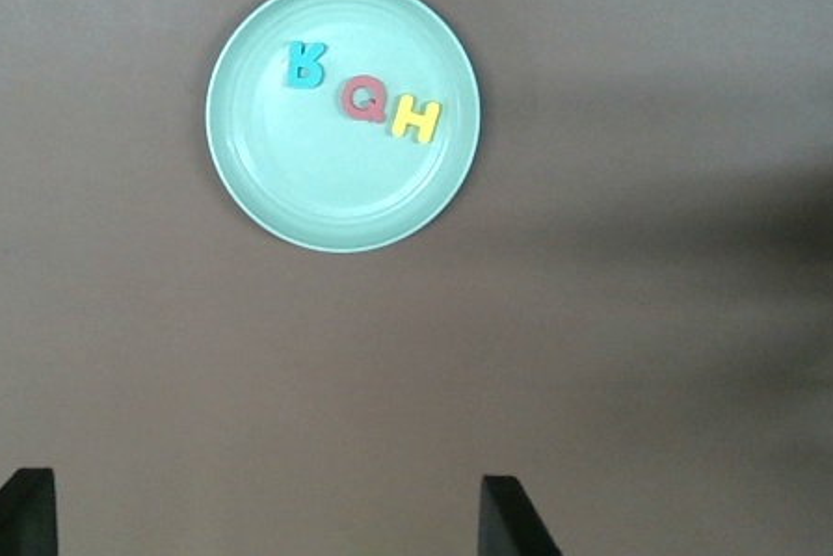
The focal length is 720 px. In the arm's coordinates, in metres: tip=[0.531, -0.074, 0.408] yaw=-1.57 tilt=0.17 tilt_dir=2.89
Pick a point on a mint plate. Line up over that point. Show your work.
Mint plate: pixel (311, 186)
Spot straight below the gripper: (322, 184)
Error right in the image: about -0.009 m
Error up in the image: about -0.002 m
Image right, in the arm's axes = (cos(yaw), sin(yaw)) = (cos(-1.57), sin(-1.57)) = (0.001, -1.000)
Image up, in the arm's axes = (-sin(yaw), cos(yaw)) = (1.000, 0.001)
Move = error right * image right + error up * image up = -0.009 * (0.001, -1.000) + (-0.002) * (1.000, 0.001) = (-0.002, 0.009) m
New position = tip + move = (0.531, -0.074) + (-0.002, 0.009) = (0.529, -0.065) m
Length of the move = sqrt((-0.002)^2 + 0.009^2) = 0.009 m
Lined up before moving (within 0.02 m)? 0.009 < 0.02, so yes
